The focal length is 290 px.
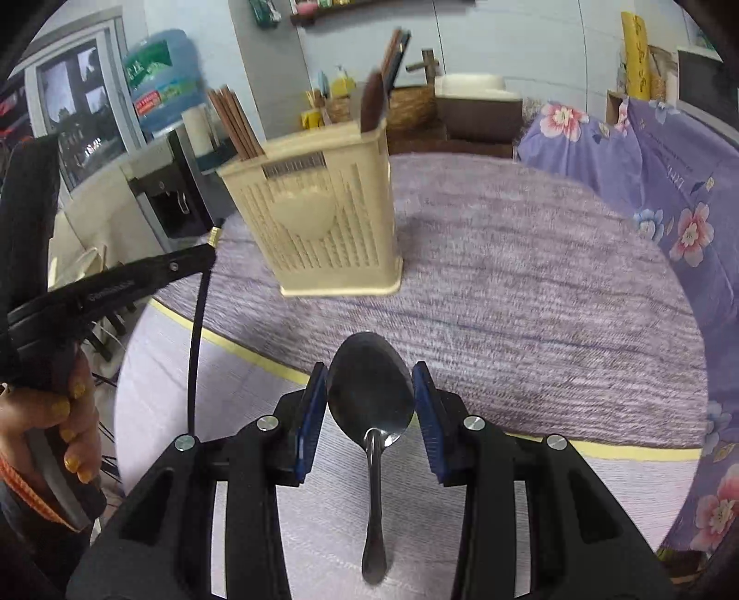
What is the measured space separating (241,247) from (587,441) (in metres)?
0.489

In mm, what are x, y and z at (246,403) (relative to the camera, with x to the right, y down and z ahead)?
(-107, 92, 218)

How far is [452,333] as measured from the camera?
234 millimetres

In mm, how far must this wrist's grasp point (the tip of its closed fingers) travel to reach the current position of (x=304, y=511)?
119

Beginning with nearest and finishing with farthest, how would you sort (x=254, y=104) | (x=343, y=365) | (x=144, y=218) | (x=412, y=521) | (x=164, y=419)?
(x=343, y=365), (x=412, y=521), (x=164, y=419), (x=254, y=104), (x=144, y=218)

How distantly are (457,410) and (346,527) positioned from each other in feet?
0.427

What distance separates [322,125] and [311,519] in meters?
1.218

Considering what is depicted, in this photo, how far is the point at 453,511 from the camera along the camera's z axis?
0.441 feet

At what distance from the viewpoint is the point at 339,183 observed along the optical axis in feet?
0.655

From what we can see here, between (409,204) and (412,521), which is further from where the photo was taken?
(409,204)

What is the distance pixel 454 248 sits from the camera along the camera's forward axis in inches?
12.32

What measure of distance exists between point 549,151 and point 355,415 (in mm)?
746

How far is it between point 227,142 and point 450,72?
2.847 feet

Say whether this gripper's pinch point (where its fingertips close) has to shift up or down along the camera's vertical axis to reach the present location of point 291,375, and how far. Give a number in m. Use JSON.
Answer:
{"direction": "down", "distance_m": 0.030}

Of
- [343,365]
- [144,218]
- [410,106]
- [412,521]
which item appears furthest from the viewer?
[144,218]

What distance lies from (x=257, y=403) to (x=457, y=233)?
288mm

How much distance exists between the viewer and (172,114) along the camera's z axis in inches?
25.22

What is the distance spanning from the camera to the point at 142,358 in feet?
0.920

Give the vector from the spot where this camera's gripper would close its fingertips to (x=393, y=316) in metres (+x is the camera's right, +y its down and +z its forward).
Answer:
(0.020, -0.020, 0.130)

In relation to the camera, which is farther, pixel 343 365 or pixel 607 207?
pixel 607 207

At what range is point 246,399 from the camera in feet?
0.725

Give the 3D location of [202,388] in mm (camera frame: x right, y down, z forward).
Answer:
(-167, 89, 236)

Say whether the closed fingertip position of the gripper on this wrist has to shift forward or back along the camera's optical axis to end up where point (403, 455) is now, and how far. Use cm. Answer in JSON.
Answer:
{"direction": "forward", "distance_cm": 4.1}

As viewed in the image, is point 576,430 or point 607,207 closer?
point 576,430

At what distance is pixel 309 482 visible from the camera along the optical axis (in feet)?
0.540

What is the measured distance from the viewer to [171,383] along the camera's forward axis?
0.804 ft

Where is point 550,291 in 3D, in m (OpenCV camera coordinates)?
(0.177, -0.007, 0.239)
